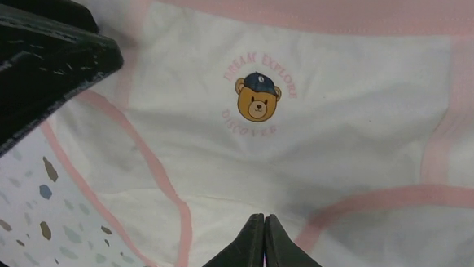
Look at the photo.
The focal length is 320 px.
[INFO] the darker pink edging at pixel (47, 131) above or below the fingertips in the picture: above
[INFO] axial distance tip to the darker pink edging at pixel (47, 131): 81mm
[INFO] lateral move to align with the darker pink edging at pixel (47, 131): 148mm to the left
